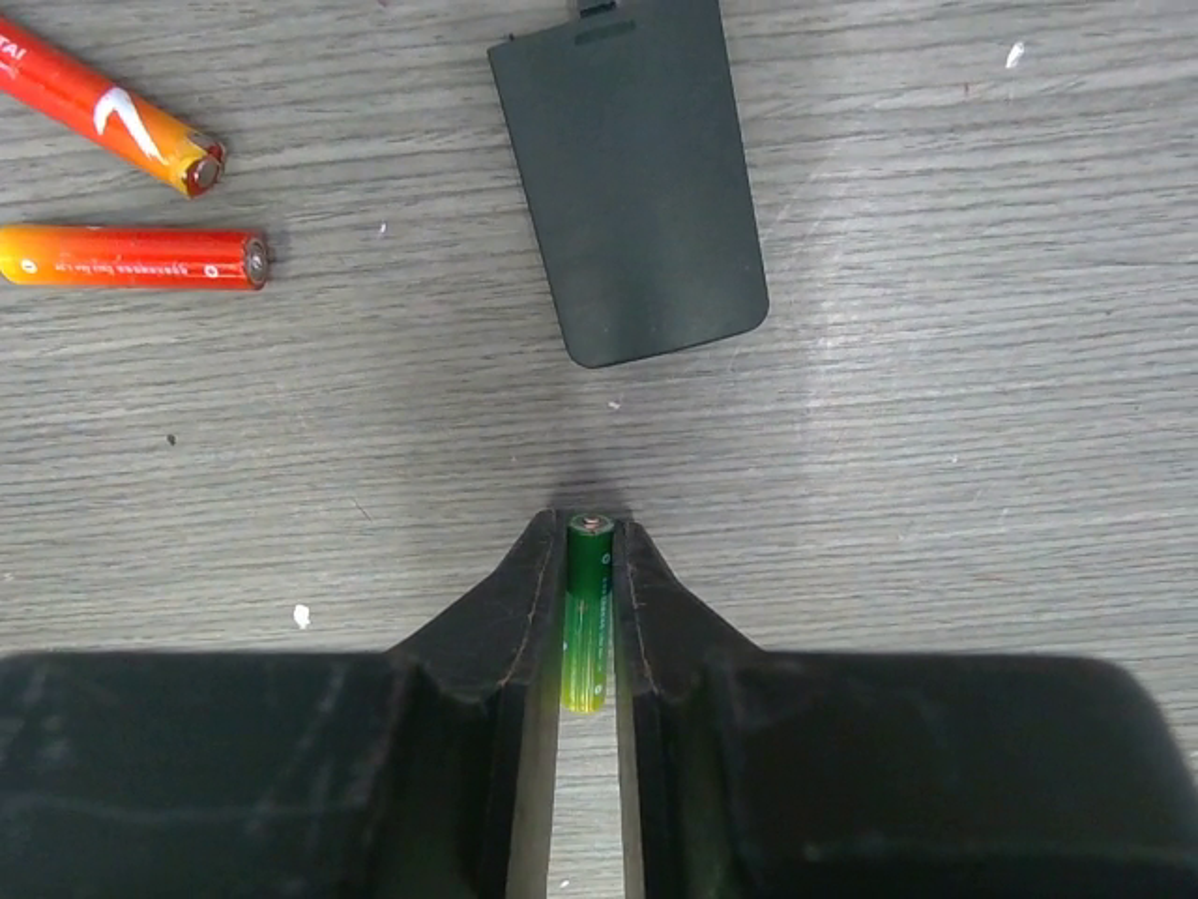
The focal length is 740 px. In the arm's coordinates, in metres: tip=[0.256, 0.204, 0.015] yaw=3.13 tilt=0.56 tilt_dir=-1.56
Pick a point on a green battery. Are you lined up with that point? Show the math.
Green battery: pixel (588, 532)
Where the gripper would land: (588, 537)
Offset right in the image ~ 0.000 m
Offset up in the image ~ 0.005 m
Image right, in the arm's axes = (cos(yaw), sin(yaw)) = (cos(3.13), sin(3.13)) = (-1.000, 0.012)
Image up, in the arm's axes = (-sin(yaw), cos(yaw)) = (-0.012, -1.000)
Move = offset right * image right + offset up * image up = 0.000 * (-1.000, 0.012) + 0.005 * (-0.012, -1.000) = (0.000, -0.005) m
New position = tip + move = (0.256, 0.204) + (0.000, -0.005) = (0.256, 0.199) m
Length of the move = sqrt(0.000**2 + (-0.005)**2) = 0.005 m
Lined up (within 0.02 m)? 0.005 < 0.02, so yes
